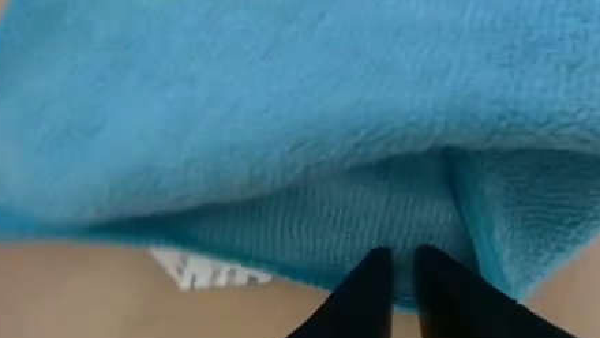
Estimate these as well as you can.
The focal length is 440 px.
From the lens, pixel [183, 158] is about 10 cm away.
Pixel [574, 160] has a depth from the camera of 9 cm.
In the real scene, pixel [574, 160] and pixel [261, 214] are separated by 7 cm, point to point.
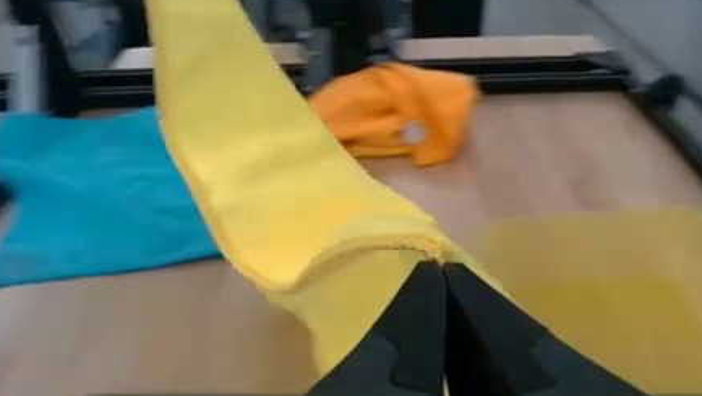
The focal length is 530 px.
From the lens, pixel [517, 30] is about 261 cm away.
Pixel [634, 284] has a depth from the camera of 42 cm.
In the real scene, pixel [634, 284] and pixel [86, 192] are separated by 52 cm, point to point.
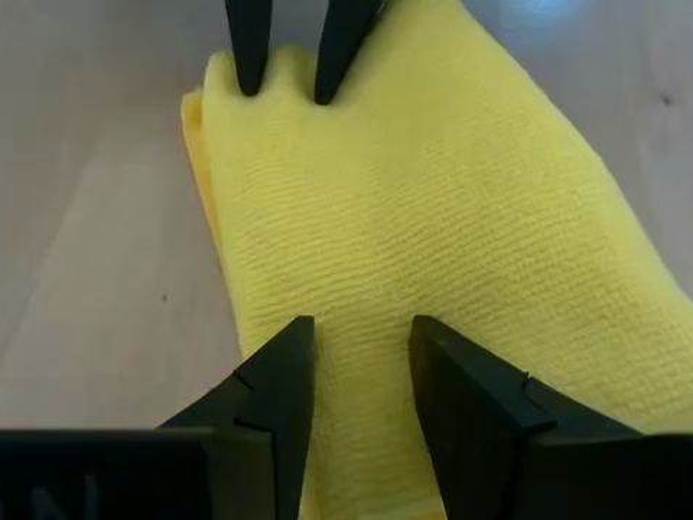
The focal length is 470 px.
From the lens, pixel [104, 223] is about 13 cm away.
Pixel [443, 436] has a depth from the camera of 9 cm.
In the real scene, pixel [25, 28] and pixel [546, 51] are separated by 21 cm, point to point.
